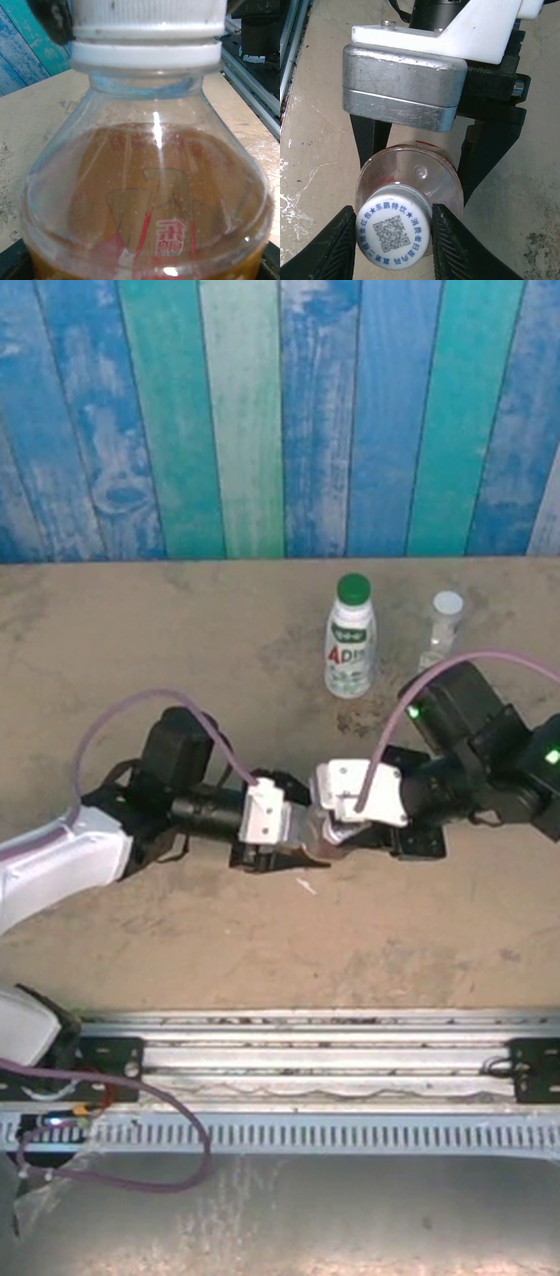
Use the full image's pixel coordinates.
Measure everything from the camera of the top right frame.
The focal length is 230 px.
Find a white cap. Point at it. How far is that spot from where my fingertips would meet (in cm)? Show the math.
Where the fingertips would meet: at (393, 216), depth: about 9.6 cm
White cap: at (393, 233), depth: about 8.4 cm
Forward = object depth - fingertip depth = 8.4 - 9.6 = -1.2 cm
Right of the fingertips: about 0.0 cm
Down from the fingertips: about 0.2 cm
Distance = sqrt(forward^2 + right^2 + down^2) = sqrt((-1.2)^2 + 0.0^2 + 0.2^2) = 1.2 cm
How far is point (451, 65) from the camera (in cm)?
6.8
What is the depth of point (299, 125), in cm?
31.6
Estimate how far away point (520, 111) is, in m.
0.122
